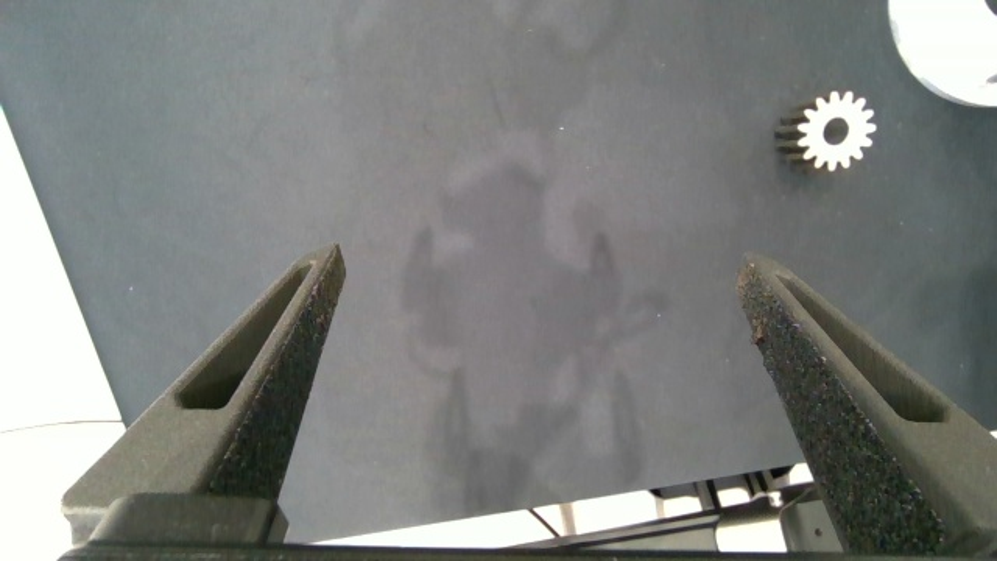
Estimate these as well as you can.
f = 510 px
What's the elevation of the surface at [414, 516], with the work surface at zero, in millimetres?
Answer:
approx. 0 mm
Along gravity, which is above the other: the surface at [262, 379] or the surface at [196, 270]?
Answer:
the surface at [262, 379]
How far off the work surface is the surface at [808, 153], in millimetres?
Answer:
approx. 26 mm
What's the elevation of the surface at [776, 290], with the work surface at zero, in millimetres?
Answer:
approx. 212 mm
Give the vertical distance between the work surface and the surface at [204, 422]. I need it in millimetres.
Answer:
approx. 248 mm
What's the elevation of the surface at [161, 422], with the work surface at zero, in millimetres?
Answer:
approx. 248 mm
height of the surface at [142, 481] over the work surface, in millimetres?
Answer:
approx. 257 mm
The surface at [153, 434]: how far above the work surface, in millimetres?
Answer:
approx. 250 mm
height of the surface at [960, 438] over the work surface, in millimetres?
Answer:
approx. 247 mm
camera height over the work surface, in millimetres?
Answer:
approx. 313 mm
